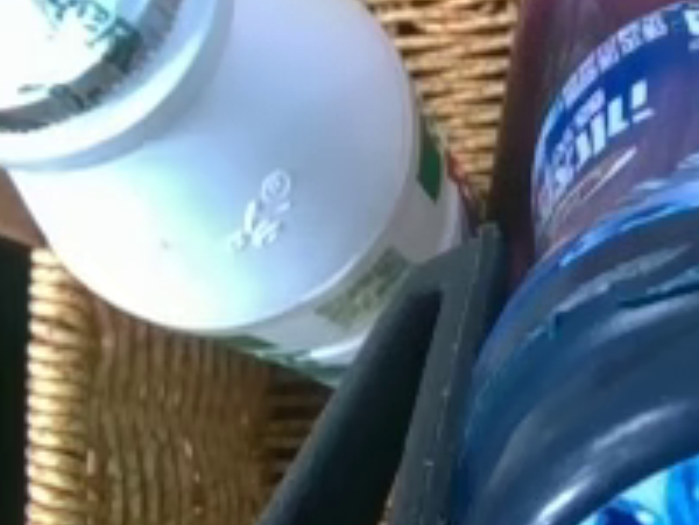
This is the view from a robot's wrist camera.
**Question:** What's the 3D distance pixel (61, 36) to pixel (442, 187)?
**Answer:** around 2.9 inches

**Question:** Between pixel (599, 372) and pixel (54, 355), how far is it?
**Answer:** around 5.6 inches

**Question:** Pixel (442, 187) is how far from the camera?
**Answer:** around 6.6 inches

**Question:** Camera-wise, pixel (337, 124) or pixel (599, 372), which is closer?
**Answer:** pixel (599, 372)

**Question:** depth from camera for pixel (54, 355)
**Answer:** around 7.9 inches

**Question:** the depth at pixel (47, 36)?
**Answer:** around 4.1 inches

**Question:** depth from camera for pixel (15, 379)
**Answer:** around 11.4 inches

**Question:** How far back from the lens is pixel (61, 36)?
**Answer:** around 4.1 inches

